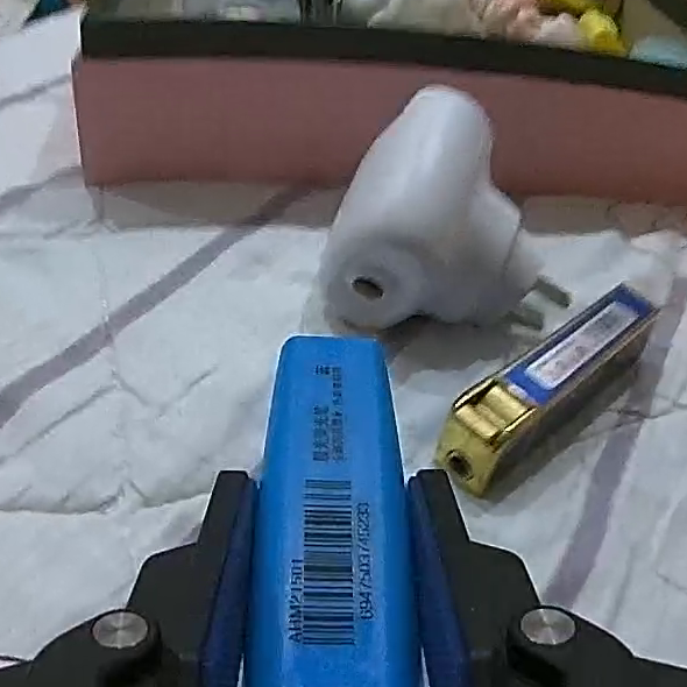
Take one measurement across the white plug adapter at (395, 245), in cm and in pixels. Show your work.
Actual span ~ 5.2 cm
Opposite edges: (320, 280), (505, 196)
Span in pixels = sqrt((505 - 320)**2 + (280 - 196)**2) = 203 px
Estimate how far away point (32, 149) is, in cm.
24.0
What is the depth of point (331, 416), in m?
0.121
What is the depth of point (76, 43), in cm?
31.5
